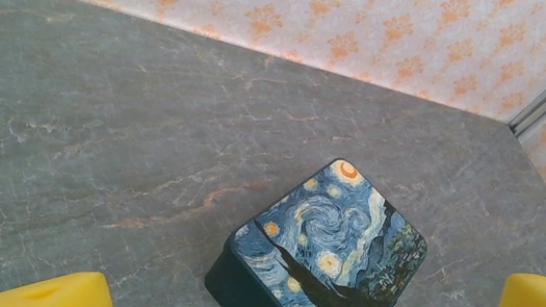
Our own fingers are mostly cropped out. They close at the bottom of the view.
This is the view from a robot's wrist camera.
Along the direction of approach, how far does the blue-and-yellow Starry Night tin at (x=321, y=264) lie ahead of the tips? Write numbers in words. one hundred eighty-four millimetres
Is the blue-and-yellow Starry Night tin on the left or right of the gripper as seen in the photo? right
